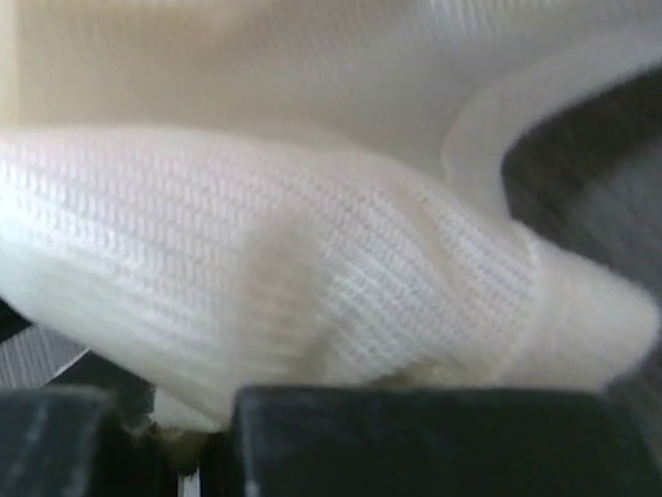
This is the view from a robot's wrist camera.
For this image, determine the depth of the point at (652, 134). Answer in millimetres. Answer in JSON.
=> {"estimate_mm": 140}
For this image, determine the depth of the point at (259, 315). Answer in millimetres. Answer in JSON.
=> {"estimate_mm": 70}
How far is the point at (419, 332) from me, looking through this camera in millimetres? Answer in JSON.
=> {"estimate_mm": 75}
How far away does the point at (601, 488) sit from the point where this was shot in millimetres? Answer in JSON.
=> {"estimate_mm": 35}
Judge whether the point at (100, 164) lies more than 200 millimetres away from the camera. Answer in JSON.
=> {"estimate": false}
